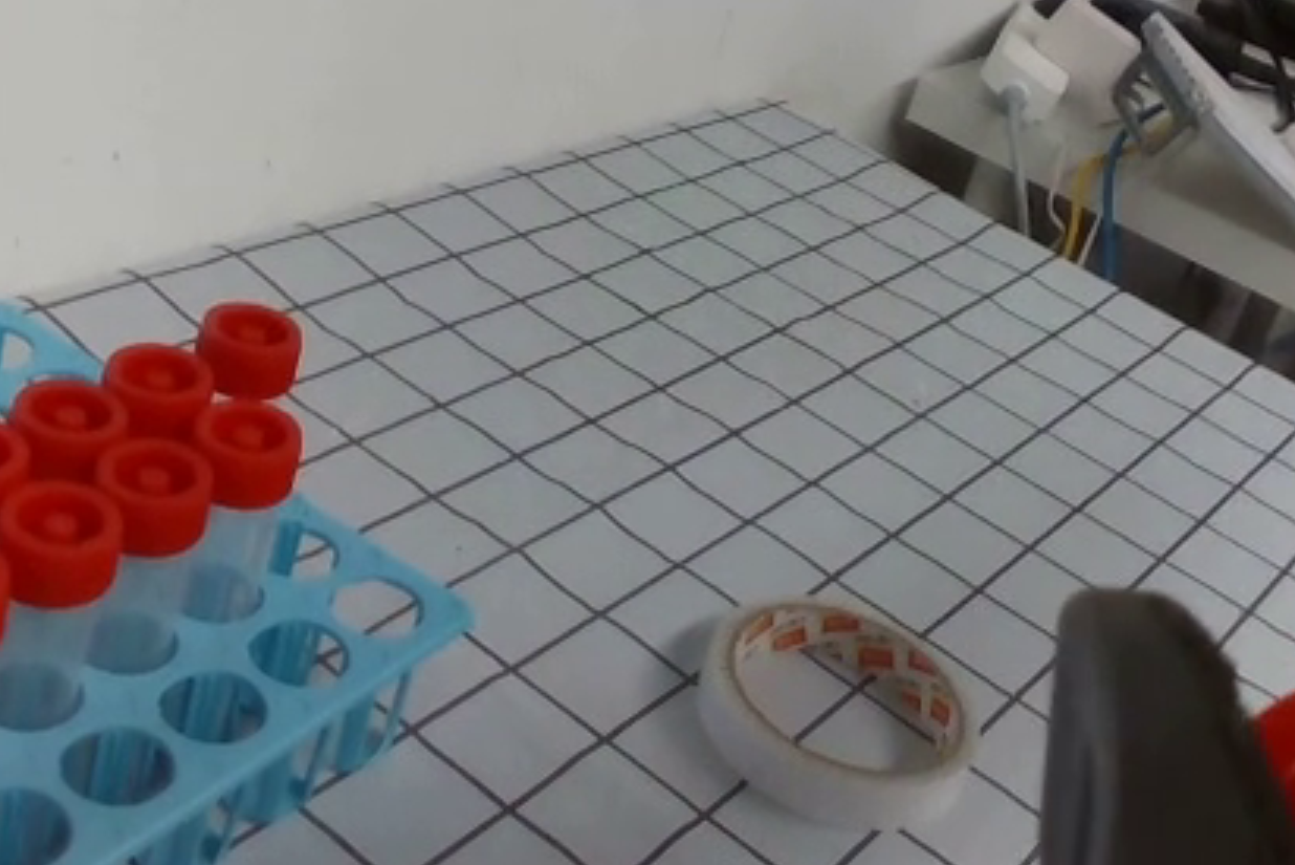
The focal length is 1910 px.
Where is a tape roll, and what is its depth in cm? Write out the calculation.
Pixel: (837, 712)
Edges: (703, 659), (963, 770)
Apparent size = √((963 − 703)² + (770 − 659)²) = 283 px
True size ≈ 8.2 cm
Distance from the camera = focal length × true size / apparent size = 1910 × 8.2 / 283 = 55.3 cm
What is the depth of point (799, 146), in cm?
102.9
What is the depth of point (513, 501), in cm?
63.9
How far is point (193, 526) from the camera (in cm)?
46.3
